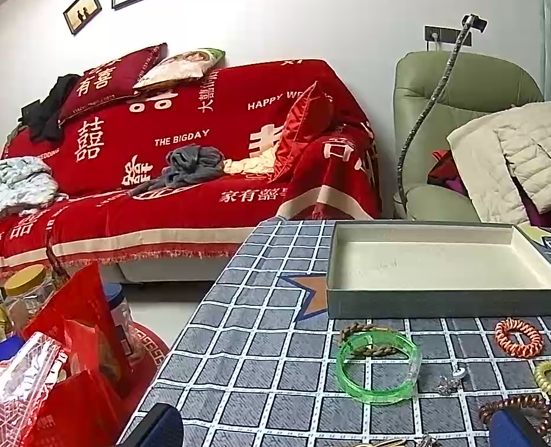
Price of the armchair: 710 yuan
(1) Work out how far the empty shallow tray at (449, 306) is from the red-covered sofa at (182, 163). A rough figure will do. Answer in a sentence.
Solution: A straight line from the empty shallow tray at (449, 306) to the red-covered sofa at (182, 163) would be 1.3 m long.
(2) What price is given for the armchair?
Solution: The armchair's price is given as 710 yuan.
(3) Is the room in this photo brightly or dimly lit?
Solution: The room is brightly lit, with the pale wall and furniture clearly visible.
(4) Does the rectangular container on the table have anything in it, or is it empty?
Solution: The rectangular container is open and looks empty.
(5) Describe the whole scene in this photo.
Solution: A living room is seen from over a table with a grey checked cloth, which holds a shallow rectangular box, a green bangle and several coiled hair ties. Behind it are a sofa draped in a red cover with Chinese characters and a green armchair with a cream padded item on it. A red bag and some jars sit at the lower left.
